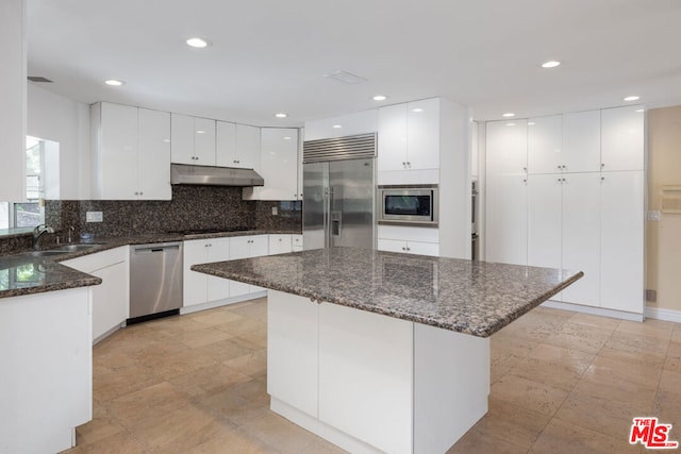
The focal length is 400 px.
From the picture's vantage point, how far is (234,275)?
6.49 feet

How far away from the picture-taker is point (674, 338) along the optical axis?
3.81 metres

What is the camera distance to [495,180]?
17.2 feet

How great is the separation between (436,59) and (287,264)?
1.84 meters

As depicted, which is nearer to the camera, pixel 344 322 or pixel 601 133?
pixel 344 322

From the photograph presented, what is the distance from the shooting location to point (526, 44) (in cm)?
263

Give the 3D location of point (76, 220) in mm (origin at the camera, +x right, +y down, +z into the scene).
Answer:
(-2774, -67, 4223)

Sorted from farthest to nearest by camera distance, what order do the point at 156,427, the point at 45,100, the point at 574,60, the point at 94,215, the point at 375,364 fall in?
the point at 94,215, the point at 45,100, the point at 574,60, the point at 156,427, the point at 375,364

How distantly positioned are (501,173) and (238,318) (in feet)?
12.1

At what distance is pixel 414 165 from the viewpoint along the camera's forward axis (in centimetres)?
415

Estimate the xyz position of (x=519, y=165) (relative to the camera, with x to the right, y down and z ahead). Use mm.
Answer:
(2251, -775, 5055)

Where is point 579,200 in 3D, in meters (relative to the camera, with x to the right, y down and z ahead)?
(2.77, -0.31, 4.66)

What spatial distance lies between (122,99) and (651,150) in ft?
18.4

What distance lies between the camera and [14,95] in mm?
1970

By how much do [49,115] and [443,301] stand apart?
406 centimetres

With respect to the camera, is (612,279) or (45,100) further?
(612,279)

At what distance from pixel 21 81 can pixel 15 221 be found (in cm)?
220

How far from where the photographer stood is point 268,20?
231 cm

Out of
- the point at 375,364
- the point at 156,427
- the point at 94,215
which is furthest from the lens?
the point at 94,215

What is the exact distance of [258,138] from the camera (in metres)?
5.47

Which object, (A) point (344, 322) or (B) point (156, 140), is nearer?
(A) point (344, 322)

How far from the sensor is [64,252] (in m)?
3.33

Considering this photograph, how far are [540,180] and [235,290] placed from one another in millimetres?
3982
